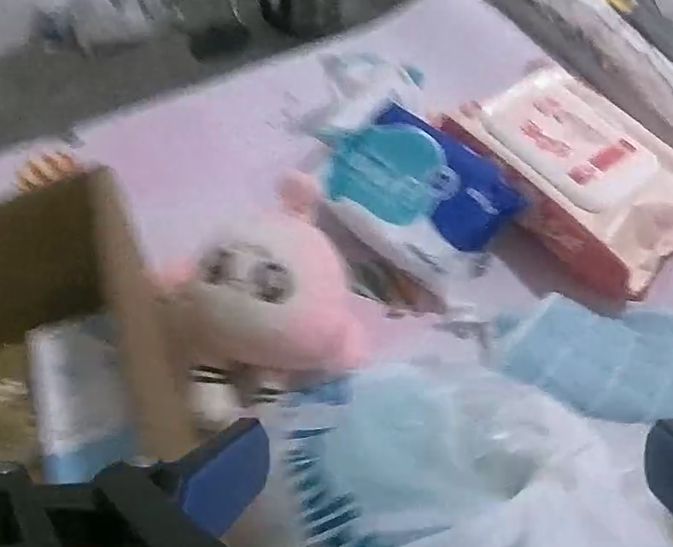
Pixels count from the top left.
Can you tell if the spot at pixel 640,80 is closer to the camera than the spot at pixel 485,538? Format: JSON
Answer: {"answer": false}
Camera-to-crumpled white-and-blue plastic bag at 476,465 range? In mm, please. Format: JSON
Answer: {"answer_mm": 235}
